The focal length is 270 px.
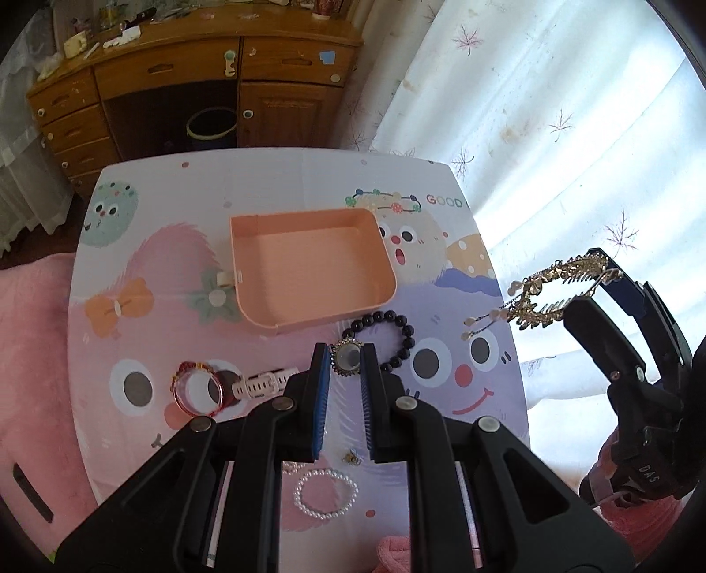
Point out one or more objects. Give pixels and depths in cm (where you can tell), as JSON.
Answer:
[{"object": "cartoon-print table", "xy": [154, 246], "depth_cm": 28.6}, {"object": "red bangle", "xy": [196, 387]}, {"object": "black bead bracelet", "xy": [392, 341]}, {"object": "small gold charm", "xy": [353, 458], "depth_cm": 26.2}, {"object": "empty peach tray", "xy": [308, 269], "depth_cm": 33.3}, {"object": "round gold-rimmed brooch", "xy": [347, 358], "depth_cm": 12.8}]

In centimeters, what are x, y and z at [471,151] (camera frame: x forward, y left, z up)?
(43.8, -24.0, 23.8)

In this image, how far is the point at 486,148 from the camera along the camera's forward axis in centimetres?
39.0

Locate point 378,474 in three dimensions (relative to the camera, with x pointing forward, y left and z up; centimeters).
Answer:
(26.1, -3.9, -23.9)

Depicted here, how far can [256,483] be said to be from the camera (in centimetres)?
4.5

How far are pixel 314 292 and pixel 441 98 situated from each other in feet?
1.53

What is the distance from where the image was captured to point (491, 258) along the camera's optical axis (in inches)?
17.17

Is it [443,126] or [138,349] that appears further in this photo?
[443,126]

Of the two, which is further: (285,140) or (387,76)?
(285,140)

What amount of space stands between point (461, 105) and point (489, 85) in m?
0.08

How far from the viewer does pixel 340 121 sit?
2.715 feet

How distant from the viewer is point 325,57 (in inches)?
23.70

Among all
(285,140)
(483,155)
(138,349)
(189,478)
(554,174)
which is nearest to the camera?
(189,478)

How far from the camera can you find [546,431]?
31.5 cm

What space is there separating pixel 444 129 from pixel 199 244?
0.53 meters

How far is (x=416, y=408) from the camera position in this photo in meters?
0.07

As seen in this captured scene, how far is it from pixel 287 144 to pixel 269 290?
80.8cm

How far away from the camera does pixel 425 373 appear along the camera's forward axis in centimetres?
32.6
